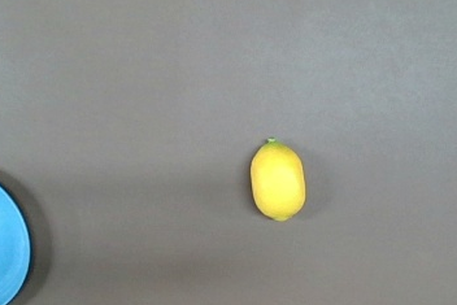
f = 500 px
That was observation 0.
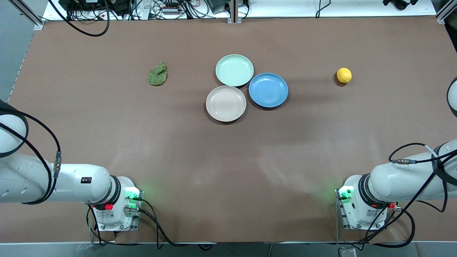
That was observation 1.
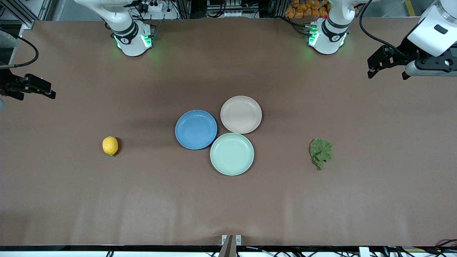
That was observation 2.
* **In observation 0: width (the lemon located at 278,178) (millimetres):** 58
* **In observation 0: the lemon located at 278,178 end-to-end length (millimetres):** 93
